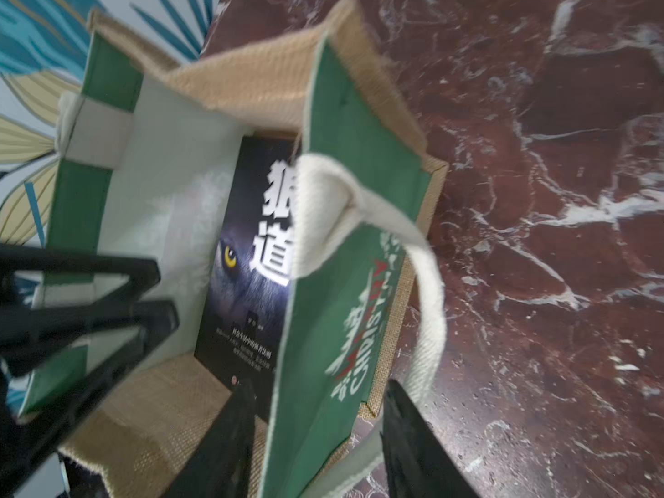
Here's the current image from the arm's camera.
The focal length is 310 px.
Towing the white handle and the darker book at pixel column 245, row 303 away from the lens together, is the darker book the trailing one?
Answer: No
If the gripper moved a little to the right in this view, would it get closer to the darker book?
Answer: No
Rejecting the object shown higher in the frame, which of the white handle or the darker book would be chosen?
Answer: The darker book
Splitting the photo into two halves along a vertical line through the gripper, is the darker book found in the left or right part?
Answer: Left
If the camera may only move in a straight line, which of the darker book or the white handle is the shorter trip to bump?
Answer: The white handle
